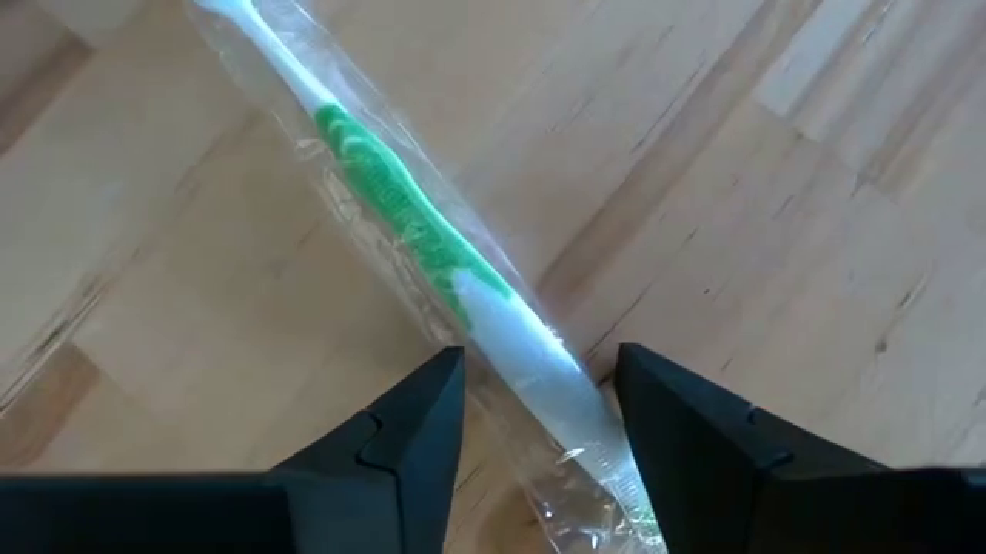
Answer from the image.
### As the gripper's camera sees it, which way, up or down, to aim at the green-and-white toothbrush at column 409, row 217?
up

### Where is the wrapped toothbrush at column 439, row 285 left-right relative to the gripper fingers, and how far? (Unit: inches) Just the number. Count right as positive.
-1

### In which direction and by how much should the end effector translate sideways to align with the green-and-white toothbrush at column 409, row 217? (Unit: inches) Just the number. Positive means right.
-1

